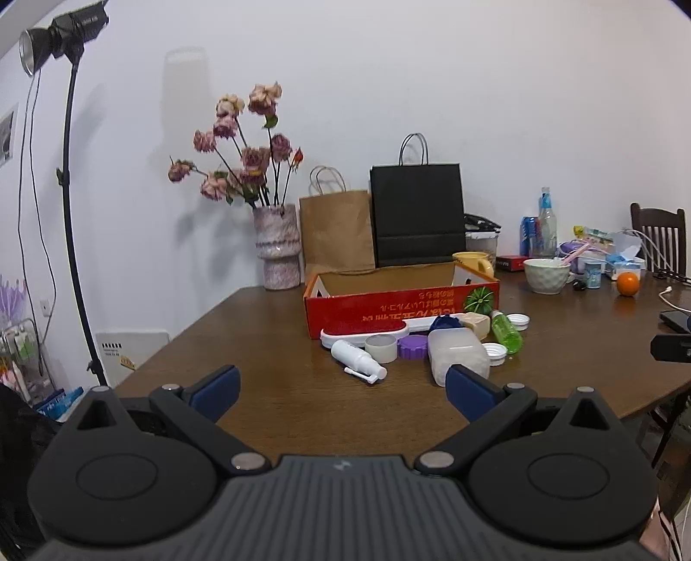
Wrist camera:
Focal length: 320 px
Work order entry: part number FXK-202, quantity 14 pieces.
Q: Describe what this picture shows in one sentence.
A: A robot gripper's two dark jaws face a brown table holding a red open box, small containers, paper bags and a tall vase of pink flowers against a white wall.
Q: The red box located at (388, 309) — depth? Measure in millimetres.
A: 518
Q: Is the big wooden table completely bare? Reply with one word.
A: No
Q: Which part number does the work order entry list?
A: The part number listed is FXK-202.
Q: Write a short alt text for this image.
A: A gripper's view of a cluttered wooden table with a vase of flowers, shopping bags and a red box.
